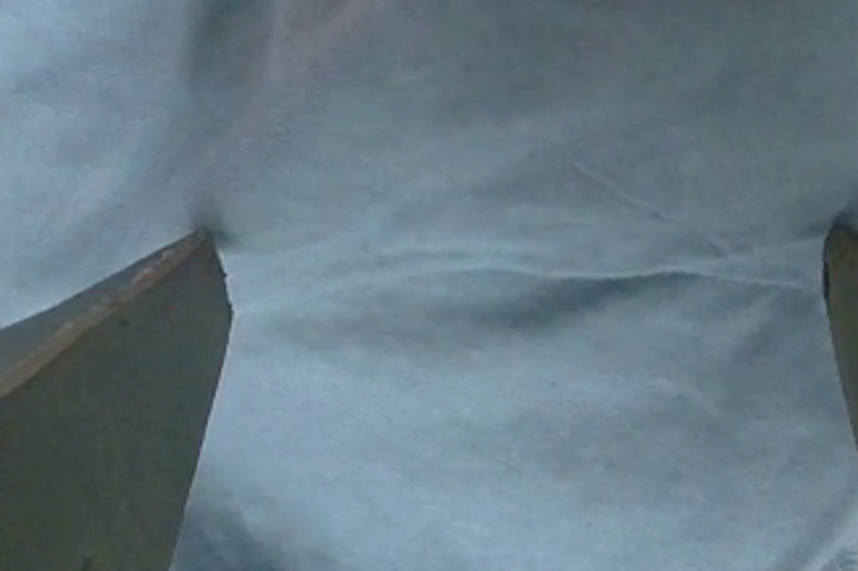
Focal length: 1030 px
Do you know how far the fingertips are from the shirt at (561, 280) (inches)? 0.5
